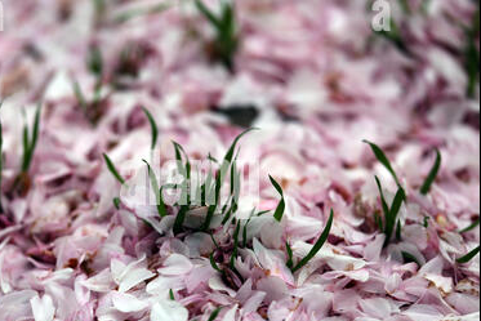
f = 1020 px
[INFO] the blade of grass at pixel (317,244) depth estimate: 42.4 cm
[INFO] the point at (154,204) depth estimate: 44.7 cm
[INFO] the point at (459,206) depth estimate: 47.4 cm
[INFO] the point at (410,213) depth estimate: 45.8 cm
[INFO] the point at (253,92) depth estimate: 54.8 cm
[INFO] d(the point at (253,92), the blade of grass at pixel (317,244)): 14.7 cm
